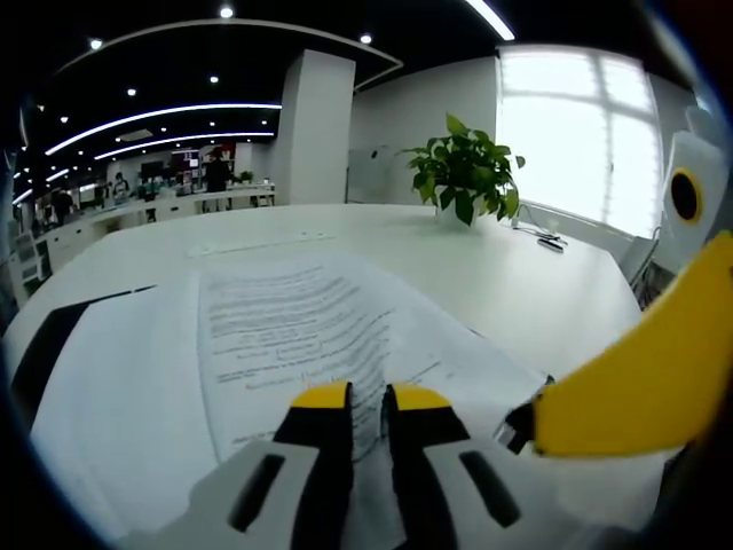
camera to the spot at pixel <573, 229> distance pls It's roughly 148.2 cm from the lens.
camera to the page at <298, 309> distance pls It's roughly 18.7 cm from the lens.
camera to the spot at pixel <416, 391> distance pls It's roughly 9.2 cm from the lens.
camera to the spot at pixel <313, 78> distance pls It's roughly 205.1 cm from the lens.
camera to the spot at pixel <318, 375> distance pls It's roughly 12.4 cm from the lens.
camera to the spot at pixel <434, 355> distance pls It's roughly 14.3 cm from the lens.
